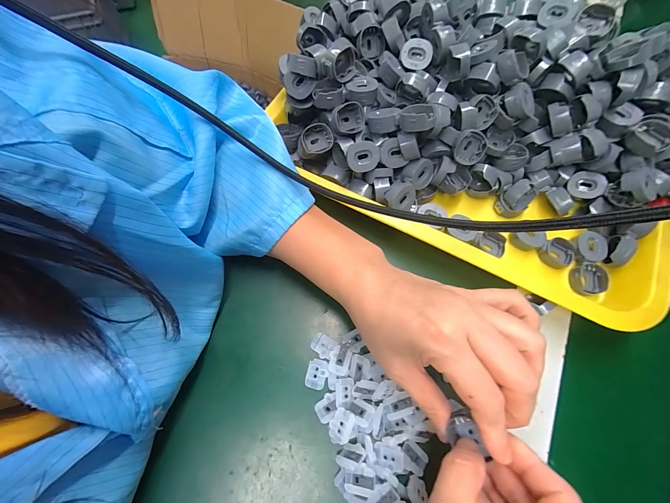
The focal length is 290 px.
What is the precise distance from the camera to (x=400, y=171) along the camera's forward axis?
0.264 metres

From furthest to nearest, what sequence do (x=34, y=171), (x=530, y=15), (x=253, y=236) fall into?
(x=530, y=15)
(x=253, y=236)
(x=34, y=171)

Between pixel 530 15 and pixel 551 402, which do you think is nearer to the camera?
pixel 551 402

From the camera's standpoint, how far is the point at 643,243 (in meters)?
0.248

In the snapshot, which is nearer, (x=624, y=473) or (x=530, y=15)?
(x=624, y=473)

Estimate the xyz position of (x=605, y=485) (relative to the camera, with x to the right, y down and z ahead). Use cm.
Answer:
(21.7, 18.7, 23.0)

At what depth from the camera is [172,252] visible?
176 millimetres

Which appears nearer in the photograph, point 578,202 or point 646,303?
point 646,303

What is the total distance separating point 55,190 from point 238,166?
117 mm

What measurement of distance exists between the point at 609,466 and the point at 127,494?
0.354m

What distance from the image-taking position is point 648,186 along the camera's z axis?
0.236 metres

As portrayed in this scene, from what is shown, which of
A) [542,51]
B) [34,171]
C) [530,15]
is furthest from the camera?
[530,15]

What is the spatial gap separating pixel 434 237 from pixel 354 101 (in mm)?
137

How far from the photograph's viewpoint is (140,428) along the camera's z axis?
16.3 cm

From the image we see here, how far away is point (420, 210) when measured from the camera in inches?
10.72

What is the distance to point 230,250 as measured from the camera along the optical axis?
23.1cm

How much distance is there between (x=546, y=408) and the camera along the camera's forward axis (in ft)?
0.740

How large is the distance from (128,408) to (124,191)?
0.117 meters

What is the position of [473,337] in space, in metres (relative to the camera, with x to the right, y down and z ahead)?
(0.074, 0.046, 0.153)

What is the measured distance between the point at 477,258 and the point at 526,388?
0.377ft

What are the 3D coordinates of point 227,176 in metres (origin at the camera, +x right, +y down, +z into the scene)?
(-0.083, -0.058, 0.223)

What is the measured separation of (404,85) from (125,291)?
26.8cm

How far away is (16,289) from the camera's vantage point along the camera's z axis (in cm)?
12.7
